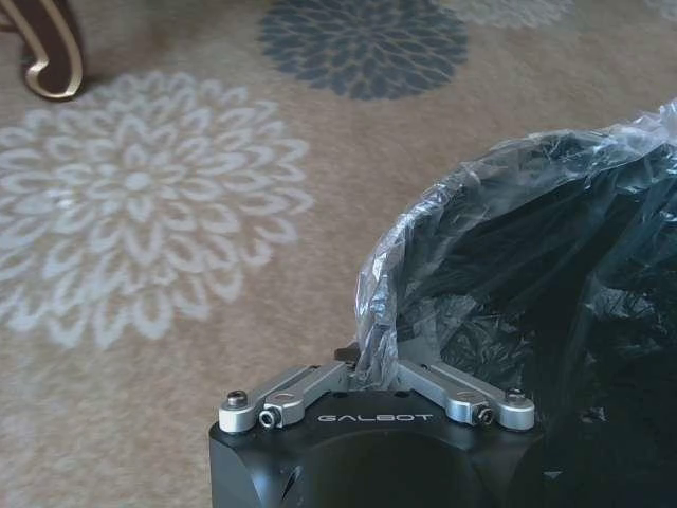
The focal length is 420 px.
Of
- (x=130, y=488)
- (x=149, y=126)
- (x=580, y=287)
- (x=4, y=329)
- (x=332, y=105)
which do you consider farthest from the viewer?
(x=332, y=105)

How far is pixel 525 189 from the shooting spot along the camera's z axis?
19.6 centimetres

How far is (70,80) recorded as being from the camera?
0.589 meters

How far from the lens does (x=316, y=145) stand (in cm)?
58.9

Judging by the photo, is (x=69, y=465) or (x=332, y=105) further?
(x=332, y=105)

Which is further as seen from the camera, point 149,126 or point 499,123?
point 499,123

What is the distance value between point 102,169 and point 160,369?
0.965 feet

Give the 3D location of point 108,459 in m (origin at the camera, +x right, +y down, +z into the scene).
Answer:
(-0.208, 0.179, 0.371)

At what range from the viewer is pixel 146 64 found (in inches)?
26.03

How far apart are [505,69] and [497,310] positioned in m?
0.624

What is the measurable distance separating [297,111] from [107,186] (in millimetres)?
283

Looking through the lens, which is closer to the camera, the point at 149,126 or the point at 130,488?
the point at 130,488

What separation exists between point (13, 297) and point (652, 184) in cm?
56.7

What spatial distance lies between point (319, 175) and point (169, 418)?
1.119ft

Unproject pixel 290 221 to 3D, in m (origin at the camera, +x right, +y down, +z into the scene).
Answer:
(-0.062, -0.048, 0.519)

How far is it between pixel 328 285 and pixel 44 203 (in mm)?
367

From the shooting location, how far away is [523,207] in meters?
0.203

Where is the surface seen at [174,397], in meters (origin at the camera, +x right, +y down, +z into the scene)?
(-0.161, 0.133, 0.403)

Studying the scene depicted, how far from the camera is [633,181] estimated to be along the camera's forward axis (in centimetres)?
20.6

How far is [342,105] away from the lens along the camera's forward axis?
637 mm

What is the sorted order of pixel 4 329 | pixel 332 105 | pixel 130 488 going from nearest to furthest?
pixel 130 488
pixel 4 329
pixel 332 105

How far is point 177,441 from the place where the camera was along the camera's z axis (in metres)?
0.382

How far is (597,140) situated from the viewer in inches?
7.72
